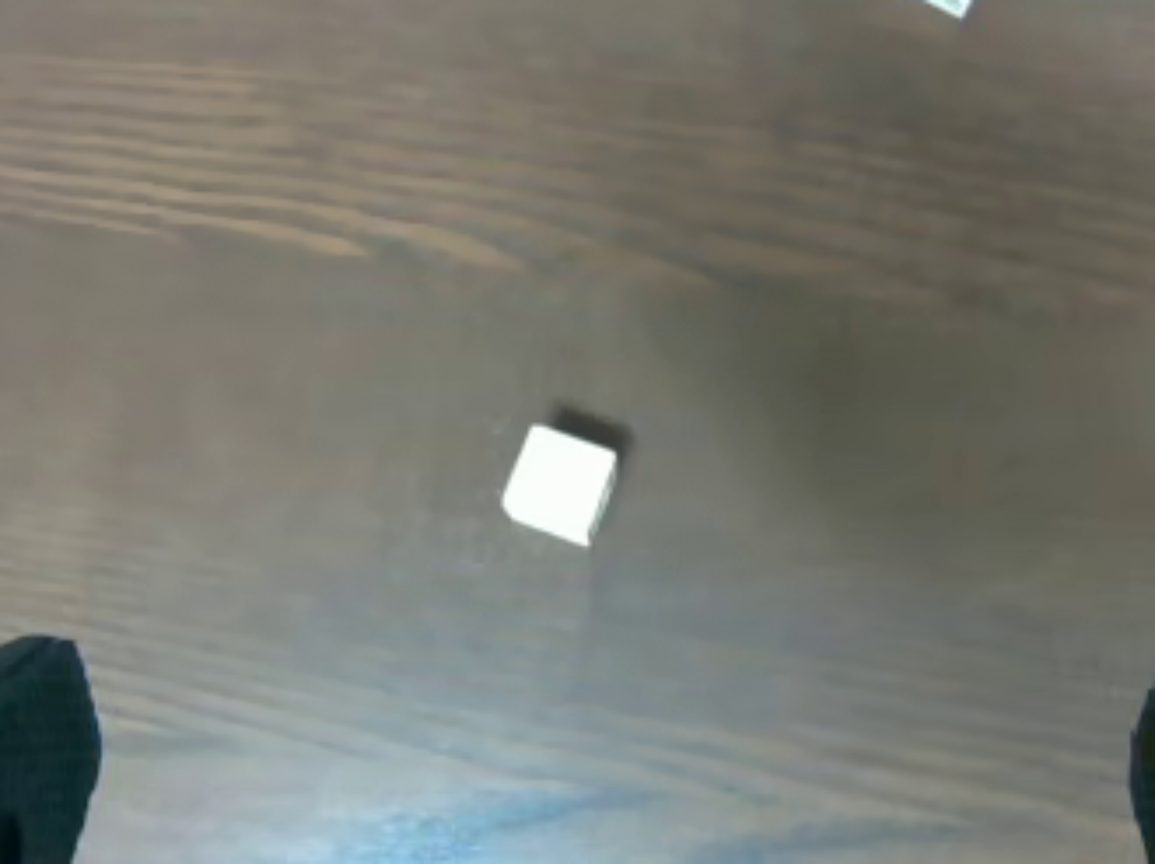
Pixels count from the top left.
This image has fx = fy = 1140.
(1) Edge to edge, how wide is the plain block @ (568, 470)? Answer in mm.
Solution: about 33 mm
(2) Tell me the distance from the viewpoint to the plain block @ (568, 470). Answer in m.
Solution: about 0.384 m
